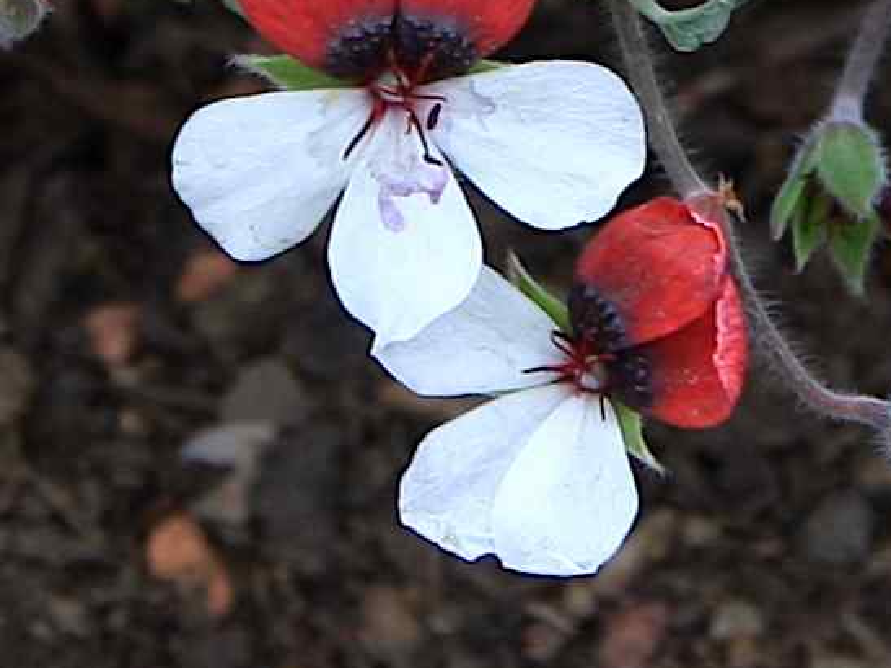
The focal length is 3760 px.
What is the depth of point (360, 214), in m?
0.229
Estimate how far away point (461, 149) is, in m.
0.232
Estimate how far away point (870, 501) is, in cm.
33.0
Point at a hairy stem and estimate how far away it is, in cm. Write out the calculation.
Location: (748, 289)
Endpoints: (611, 5), (846, 422)
Size in pixels = √((846 − 611)² + (422 − 5)²) = 479 px
Real size ≈ 3.1 cm
Depth = focal length × real size ÷ size in pixels = 3760 × 3.1 ÷ 479 = 24.3 cm
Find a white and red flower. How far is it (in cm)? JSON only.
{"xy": [401, 98], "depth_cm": 23.3}
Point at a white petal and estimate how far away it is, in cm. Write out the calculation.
Location: (401, 237)
Endpoints: (398, 113), (404, 338)
Size in pixels = √((404 − 398)² + (338 − 113)²) = 225 px
Real size ≈ 1.4 cm
Depth = focal length × real size ÷ size in pixels = 3760 × 1.4 ÷ 225 = 23.4 cm
